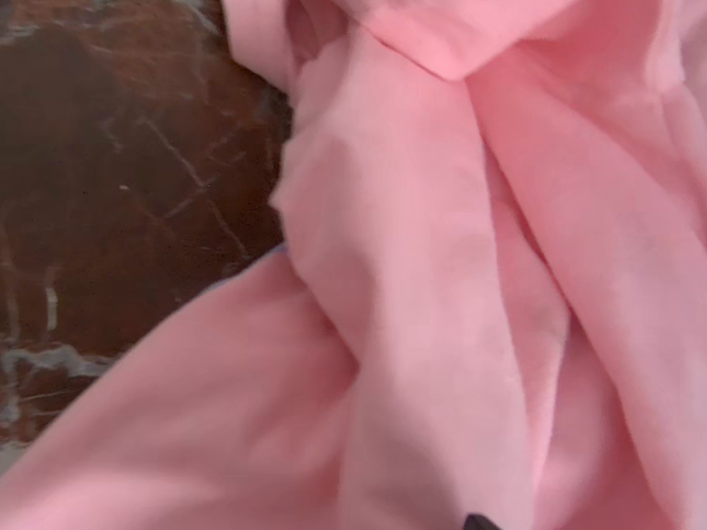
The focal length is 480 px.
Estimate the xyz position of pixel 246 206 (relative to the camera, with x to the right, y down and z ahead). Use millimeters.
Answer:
(-44, -22, 193)

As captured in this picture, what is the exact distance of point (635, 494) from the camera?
15.5 centimetres

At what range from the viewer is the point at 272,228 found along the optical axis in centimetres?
19.9

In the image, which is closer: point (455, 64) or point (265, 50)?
point (455, 64)

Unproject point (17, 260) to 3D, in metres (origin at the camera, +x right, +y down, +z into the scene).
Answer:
(-0.111, -0.002, 0.137)

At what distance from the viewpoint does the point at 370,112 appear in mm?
136

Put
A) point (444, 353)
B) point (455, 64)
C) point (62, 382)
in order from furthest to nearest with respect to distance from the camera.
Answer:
point (455, 64) > point (62, 382) > point (444, 353)

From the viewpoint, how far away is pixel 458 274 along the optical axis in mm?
133

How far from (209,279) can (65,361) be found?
60 millimetres

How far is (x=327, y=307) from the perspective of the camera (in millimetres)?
131

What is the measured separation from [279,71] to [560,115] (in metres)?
0.105

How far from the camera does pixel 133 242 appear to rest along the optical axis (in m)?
0.163

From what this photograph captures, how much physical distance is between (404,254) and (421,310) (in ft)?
0.044

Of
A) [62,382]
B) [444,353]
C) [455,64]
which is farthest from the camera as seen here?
[455,64]

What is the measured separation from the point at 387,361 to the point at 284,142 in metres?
0.123

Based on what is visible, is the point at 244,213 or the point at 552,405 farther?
the point at 244,213

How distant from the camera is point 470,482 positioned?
110 mm

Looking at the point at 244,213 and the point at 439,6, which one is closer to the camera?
the point at 439,6

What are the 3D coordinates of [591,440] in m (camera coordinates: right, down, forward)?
(0.065, 0.047, 0.159)

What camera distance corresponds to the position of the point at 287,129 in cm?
20.9

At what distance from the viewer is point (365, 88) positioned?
0.140 metres

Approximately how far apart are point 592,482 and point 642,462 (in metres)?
0.016

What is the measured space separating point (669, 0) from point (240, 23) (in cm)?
13.3
